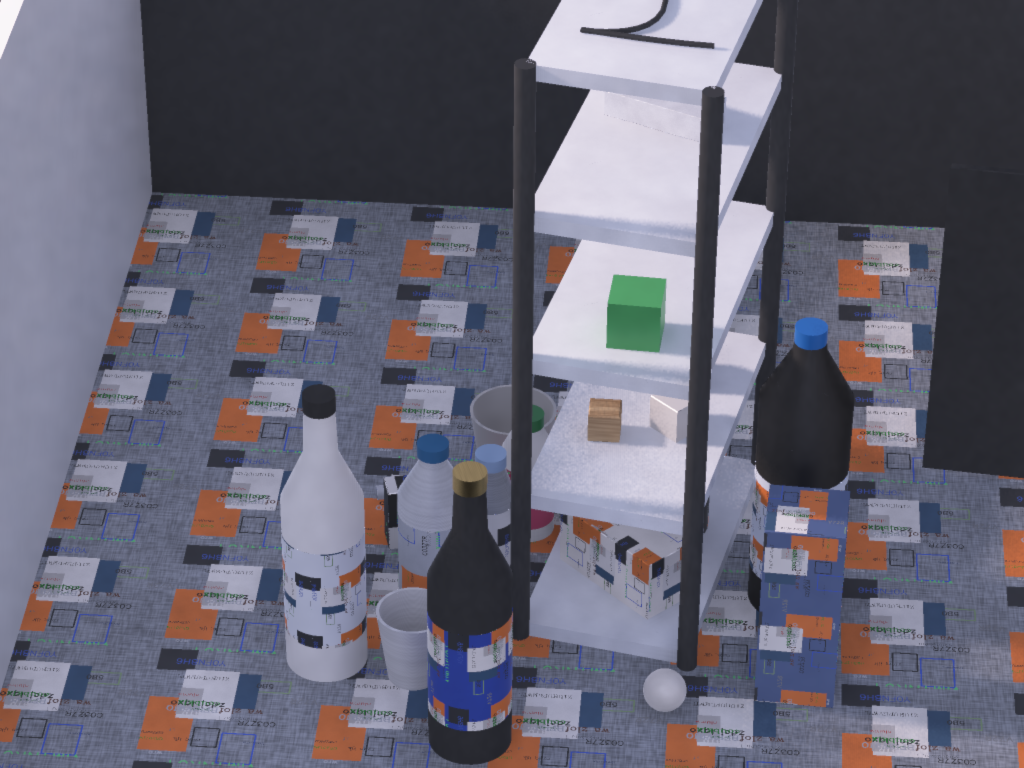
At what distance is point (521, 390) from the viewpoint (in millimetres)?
3060

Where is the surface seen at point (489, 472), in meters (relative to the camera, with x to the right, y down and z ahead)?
(-0.021, 0.084, 3.227)

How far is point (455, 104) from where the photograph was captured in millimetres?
3780

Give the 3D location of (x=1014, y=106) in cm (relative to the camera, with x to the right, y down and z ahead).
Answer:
(54.9, -30.3, 372.9)

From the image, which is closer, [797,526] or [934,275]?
[797,526]

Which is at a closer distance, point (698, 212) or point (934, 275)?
point (698, 212)

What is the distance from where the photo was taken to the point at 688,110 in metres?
3.064

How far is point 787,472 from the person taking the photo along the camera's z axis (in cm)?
315.1

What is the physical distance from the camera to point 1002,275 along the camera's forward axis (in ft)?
10.183

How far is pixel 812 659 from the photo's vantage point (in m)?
3.118

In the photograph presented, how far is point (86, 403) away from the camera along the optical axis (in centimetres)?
352.7

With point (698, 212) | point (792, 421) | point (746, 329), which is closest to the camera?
point (698, 212)

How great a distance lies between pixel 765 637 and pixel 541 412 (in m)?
0.340

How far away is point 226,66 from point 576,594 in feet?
2.768

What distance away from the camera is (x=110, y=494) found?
11.183ft

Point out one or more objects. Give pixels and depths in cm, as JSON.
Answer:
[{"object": "box", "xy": [801, 595], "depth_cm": 307.7}, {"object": "block", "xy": [604, 420], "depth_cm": 318.9}]

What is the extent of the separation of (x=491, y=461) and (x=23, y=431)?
17.34 inches

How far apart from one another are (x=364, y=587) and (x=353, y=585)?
1.00 inches
